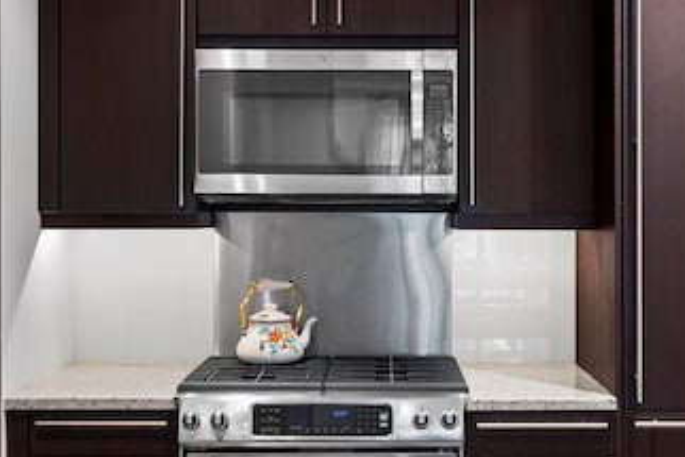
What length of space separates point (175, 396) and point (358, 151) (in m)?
0.85

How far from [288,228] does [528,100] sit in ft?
2.89

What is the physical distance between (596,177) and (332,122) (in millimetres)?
769

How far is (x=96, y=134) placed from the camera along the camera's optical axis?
3.24 meters

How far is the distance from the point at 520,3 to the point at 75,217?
1.42 meters

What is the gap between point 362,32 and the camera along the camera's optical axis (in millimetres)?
3203

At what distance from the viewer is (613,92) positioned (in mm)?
2925

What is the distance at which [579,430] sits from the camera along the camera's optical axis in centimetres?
290

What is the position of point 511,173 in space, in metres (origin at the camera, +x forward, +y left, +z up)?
(3.21, -0.49, 0.16)

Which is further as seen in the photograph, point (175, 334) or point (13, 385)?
point (175, 334)

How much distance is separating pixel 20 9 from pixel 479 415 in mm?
1648

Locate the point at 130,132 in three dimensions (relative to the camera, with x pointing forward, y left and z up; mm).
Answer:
(3232, 607, 275)

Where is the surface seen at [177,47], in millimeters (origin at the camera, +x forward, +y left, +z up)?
(3209, 471, 517)

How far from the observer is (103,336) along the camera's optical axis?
3597mm

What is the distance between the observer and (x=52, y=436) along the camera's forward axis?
9.74 ft

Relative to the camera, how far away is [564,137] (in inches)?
125

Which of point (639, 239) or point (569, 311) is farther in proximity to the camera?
point (569, 311)

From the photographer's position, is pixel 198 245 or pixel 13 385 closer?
pixel 13 385

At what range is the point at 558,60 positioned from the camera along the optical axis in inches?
125

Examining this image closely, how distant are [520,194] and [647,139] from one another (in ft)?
1.50

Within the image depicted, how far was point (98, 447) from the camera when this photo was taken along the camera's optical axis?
2.97 m
